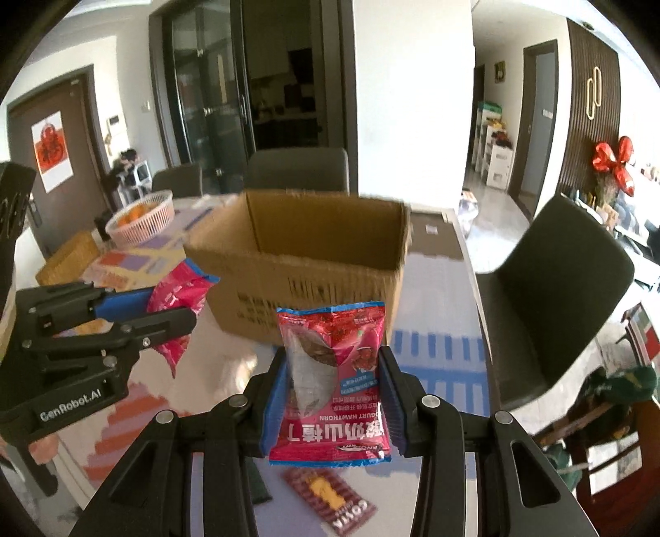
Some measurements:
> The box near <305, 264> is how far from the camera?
7.9 inches.
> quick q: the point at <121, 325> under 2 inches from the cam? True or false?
False.
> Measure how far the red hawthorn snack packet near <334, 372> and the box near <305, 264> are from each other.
4.3 inches.
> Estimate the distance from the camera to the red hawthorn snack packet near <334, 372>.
4.3 inches.
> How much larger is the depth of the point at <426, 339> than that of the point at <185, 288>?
7.3 inches.
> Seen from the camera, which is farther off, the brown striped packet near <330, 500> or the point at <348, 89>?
The point at <348, 89>.
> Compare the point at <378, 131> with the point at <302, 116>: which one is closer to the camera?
The point at <378, 131>.
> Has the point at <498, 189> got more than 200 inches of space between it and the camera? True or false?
False.
